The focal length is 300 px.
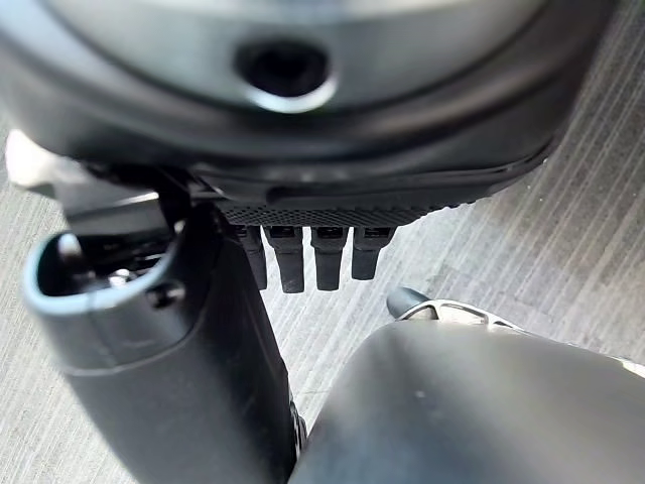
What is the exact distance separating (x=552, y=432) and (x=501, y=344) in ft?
0.169

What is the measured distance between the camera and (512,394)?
0.107m

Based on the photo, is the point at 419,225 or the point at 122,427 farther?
the point at 419,225

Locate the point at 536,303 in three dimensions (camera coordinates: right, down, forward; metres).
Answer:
(0.390, 0.092, 0.546)

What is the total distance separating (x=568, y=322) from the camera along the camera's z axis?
53.3cm

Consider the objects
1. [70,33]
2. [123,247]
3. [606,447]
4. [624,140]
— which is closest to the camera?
[70,33]

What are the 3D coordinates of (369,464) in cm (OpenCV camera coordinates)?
(1.3, 5.8, 8.3)

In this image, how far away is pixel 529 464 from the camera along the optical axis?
0.081 meters

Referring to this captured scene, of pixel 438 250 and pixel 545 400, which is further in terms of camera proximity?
pixel 438 250

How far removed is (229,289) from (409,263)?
1.890ft

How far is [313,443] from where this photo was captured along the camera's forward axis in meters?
0.096

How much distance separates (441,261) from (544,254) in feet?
0.569

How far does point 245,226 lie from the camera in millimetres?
116

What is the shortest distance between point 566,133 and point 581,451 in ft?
2.098

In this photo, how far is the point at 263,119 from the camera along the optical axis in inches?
1.94

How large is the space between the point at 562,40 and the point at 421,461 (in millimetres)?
97

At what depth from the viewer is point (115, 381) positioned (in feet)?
0.171

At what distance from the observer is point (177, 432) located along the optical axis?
0.198 ft

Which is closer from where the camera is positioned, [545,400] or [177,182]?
[177,182]

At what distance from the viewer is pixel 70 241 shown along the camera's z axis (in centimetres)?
6.1

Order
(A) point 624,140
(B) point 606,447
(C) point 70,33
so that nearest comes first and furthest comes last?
(C) point 70,33
(B) point 606,447
(A) point 624,140

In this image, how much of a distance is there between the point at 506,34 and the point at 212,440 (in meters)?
0.090

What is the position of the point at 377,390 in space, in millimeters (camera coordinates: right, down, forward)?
(22, 53, 116)
